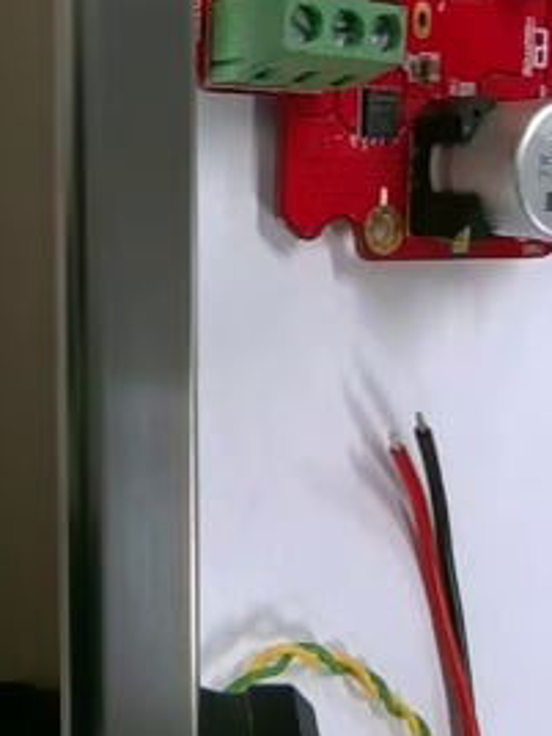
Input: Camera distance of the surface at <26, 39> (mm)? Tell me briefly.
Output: Somewhere near 99 millimeters.
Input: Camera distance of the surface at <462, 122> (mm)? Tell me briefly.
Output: Somewhere near 143 millimeters.
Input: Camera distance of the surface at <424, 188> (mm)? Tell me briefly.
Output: Somewhere near 145 millimeters.
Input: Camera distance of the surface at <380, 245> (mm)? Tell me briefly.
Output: Somewhere near 146 millimeters.
